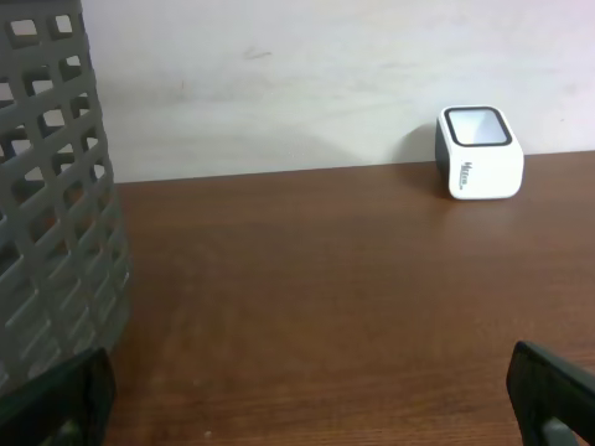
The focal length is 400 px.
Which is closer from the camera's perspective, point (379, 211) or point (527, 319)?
point (527, 319)

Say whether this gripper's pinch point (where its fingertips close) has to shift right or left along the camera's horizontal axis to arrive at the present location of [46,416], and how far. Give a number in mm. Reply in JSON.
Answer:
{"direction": "left", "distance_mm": 48}

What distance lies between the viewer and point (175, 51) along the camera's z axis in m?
0.545

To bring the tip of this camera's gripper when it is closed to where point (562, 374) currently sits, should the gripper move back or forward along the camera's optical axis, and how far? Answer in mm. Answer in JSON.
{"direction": "back", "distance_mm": 21}

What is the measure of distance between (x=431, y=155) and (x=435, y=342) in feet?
1.244

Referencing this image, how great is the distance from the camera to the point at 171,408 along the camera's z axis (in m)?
0.286

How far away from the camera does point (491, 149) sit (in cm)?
48.3

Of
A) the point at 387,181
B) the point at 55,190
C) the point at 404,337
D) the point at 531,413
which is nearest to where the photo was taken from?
the point at 531,413

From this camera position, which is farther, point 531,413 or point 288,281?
point 288,281

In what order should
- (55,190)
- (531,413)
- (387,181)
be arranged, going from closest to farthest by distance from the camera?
(531,413) → (55,190) → (387,181)

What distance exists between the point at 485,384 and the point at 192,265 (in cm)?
29.8

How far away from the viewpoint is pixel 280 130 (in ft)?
1.968

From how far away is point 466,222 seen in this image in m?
0.463

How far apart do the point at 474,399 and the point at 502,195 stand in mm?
308

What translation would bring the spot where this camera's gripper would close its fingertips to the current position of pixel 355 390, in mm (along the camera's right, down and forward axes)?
(38, 85, 188)

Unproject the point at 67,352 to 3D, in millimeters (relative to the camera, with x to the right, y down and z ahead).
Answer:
(-150, 85, 267)

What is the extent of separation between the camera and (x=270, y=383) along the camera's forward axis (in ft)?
0.968

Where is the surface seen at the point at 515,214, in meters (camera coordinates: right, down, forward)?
(0.260, -0.010, 0.469)

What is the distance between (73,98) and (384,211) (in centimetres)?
35.3

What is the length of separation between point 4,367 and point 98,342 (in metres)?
0.099

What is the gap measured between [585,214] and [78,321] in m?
0.526

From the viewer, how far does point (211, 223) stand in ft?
1.665

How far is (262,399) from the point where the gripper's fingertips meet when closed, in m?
0.212

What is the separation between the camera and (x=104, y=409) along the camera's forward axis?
9.4cm

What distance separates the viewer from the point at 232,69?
558 millimetres

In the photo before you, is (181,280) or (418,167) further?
(418,167)

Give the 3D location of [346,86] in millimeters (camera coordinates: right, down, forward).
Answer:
(70, -194, 568)
